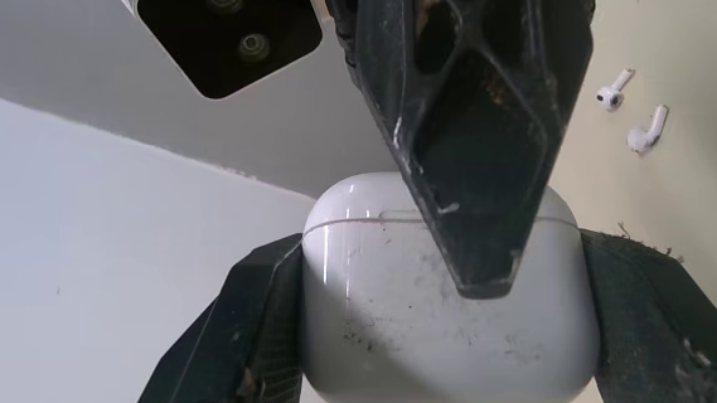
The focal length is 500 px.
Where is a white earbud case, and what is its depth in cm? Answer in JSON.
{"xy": [447, 305], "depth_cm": 8.3}
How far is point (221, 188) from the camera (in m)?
0.896
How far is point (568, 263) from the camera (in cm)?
8.7
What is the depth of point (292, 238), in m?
0.095
